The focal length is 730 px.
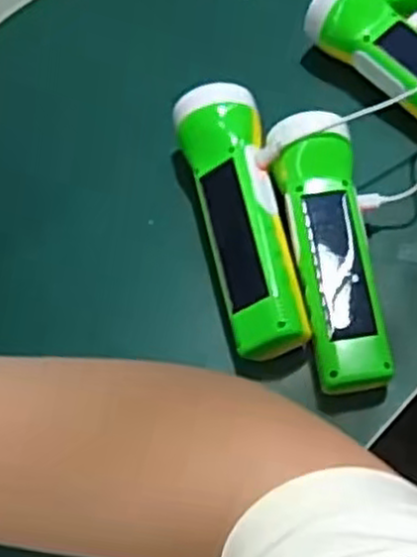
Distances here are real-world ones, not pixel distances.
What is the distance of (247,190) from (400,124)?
0.124m

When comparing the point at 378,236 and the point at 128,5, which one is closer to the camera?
the point at 378,236

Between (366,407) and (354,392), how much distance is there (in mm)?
15

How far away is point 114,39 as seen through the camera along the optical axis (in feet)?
1.836

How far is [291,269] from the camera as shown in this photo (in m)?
0.430

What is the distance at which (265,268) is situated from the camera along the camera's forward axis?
1.389 feet

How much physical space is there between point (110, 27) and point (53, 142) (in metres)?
0.096

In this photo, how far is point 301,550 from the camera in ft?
0.718

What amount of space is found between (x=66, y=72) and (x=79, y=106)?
0.084ft

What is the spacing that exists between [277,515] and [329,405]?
19.3 centimetres

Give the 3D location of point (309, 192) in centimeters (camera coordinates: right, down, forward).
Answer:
(6.2, -5.1, 44.0)

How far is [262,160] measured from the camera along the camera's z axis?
0.454 metres

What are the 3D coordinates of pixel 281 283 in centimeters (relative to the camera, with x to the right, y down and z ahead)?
(4.3, 0.3, 42.2)

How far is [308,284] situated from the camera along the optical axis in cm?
42.3

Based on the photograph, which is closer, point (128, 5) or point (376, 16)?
point (376, 16)

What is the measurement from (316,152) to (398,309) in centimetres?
11.0

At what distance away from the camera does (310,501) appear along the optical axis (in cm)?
23.1

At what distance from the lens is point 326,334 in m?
0.408

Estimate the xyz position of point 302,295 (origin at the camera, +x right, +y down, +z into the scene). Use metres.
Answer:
(0.056, 0.010, 0.423)

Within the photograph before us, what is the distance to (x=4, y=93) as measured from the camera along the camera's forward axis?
21.04 inches
